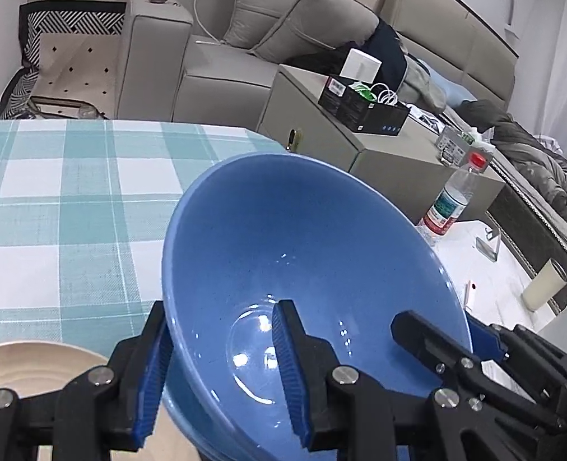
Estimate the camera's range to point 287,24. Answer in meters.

About 1.213 meters.

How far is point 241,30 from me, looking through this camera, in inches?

About 52.5 inches.

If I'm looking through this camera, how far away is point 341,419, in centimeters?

About 7.2 centimeters.

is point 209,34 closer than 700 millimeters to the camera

Nope.

